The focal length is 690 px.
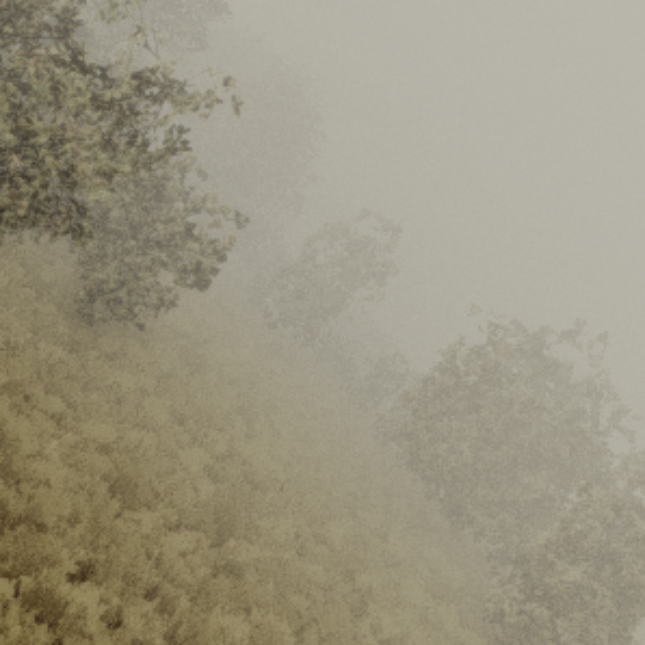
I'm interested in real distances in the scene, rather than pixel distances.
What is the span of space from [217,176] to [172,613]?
34.0 meters

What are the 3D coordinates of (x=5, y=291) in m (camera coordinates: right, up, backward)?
(-5.78, 0.60, -12.23)

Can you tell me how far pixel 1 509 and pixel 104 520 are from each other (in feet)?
3.85

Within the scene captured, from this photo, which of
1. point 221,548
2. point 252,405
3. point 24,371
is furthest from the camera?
point 252,405

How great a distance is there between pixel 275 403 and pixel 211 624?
1268cm

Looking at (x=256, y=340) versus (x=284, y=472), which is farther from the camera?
(x=256, y=340)

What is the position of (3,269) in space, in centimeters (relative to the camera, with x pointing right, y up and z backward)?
(-640, 109, -1339)

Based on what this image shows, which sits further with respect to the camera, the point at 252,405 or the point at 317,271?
the point at 317,271

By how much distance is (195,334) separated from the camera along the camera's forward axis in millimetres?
21612

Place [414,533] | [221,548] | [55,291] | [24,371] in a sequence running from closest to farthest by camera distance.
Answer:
[24,371], [221,548], [55,291], [414,533]

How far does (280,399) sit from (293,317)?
1023cm

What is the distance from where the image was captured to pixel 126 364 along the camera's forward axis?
14.1 m

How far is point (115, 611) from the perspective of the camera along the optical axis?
776 cm

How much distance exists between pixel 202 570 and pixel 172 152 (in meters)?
5.45

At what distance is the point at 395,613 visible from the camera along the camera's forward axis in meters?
12.8

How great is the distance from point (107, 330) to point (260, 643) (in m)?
8.21

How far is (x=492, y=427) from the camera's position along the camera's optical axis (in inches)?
805

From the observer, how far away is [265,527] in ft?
38.8

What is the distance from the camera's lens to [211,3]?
24.3 metres

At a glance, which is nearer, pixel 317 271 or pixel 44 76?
pixel 44 76

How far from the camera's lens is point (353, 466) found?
20122mm
